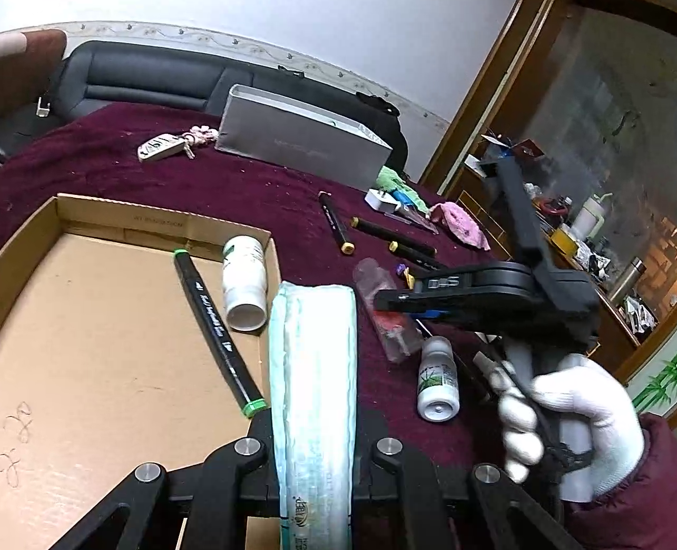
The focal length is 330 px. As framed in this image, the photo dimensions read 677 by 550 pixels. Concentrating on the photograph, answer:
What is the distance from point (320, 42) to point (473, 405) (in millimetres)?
1745

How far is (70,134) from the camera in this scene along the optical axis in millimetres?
317

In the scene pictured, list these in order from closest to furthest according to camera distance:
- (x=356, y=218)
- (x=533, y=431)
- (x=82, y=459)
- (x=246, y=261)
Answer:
1. (x=82, y=459)
2. (x=533, y=431)
3. (x=246, y=261)
4. (x=356, y=218)

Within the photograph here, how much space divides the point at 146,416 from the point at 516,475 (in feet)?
0.71

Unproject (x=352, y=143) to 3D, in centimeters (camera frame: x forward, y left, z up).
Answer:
(50.7, -2.6, 21.9)

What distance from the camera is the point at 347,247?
1.219 ft

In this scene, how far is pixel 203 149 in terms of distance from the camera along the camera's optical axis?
0.45 m

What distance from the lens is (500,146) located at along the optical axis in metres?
1.21

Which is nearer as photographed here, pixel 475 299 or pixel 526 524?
pixel 526 524

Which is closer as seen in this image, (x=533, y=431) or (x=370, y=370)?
(x=533, y=431)

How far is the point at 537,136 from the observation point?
4.284 feet

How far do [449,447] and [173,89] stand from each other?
5.055ft

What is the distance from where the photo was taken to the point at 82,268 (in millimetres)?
189

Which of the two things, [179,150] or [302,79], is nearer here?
[179,150]

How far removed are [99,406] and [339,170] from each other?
0.50 m

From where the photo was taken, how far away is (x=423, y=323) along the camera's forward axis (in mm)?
336

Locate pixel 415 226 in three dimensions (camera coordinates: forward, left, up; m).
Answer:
(0.569, -0.140, 0.089)

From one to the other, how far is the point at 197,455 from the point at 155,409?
35 millimetres

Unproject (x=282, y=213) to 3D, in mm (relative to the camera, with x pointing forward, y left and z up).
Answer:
(389, 68, 77)

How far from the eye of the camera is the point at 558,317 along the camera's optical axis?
0.14 m

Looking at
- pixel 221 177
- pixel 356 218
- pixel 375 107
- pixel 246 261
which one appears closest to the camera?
pixel 246 261

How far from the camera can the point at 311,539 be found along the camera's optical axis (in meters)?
0.06

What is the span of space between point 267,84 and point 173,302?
1432 millimetres
